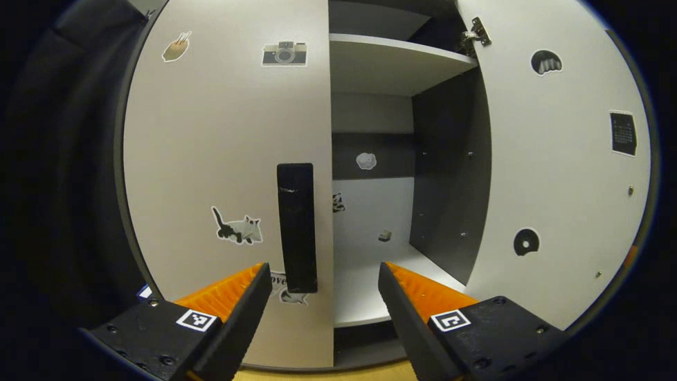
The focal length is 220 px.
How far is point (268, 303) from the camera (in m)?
0.225
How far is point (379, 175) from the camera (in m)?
0.566
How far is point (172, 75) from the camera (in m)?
0.190
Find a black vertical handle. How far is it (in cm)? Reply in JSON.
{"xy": [297, 228], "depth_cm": 18.0}
